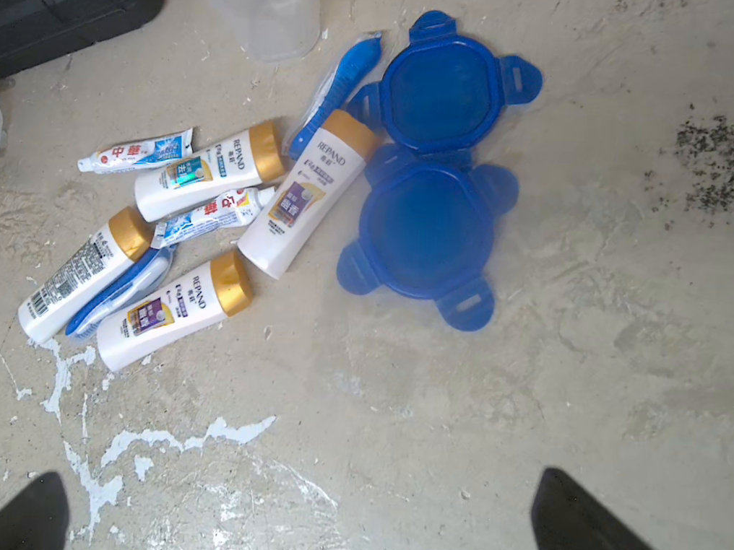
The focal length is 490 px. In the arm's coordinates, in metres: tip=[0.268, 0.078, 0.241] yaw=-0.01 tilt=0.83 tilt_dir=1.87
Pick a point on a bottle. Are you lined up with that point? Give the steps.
Bottle: at (330, 164)
Going straight down, the gripper lands at: (413, 426)
Error right in the image ≈ -0.043 m
Error up in the image ≈ 0.158 m
Image right, in the arm's axes = (cos(yaw), sin(yaw)) = (cos(-0.01), sin(-0.01)) = (1.000, -0.010)
Image up, in the arm's axes = (-sin(yaw), cos(yaw)) = (0.010, 1.000)
Move = error right · image right + error up · image up = -0.043 · (1.000, -0.010) + 0.158 · (0.010, 1.000) = (-0.041, 0.158) m
Target = tip + move = (0.268, 0.078) + (-0.041, 0.158) = (0.227, 0.236) m
Length of the move = √((-0.041)² + 0.158²) = 0.163 m
Lined up (within 0.02 m)? 0.163 ≥ 0.02, so no
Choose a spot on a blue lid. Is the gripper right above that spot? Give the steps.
Blue lid: at (446, 89)
Going straight down, the gripper lands at: (413, 426)
Error right in the image ≈ 0.038 m
Error up in the image ≈ 0.208 m
Image right, in the arm's axes = (cos(yaw), sin(yaw)) = (cos(-0.01), sin(-0.01)) = (1.000, -0.010)
Image up, in the arm's axes = (-sin(yaw), cos(yaw)) = (0.010, 1.000)
Move = error right · image right + error up · image up = 0.038 · (1.000, -0.010) + 0.208 · (0.010, 1.000) = (0.040, 0.208) m
Target = tip + move = (0.268, 0.078) + (0.040, 0.208) = (0.308, 0.286) m
Length of the move = √(0.040² + 0.208²) = 0.212 m
Lined up (within 0.02 m)? 0.212 ≥ 0.02, so no
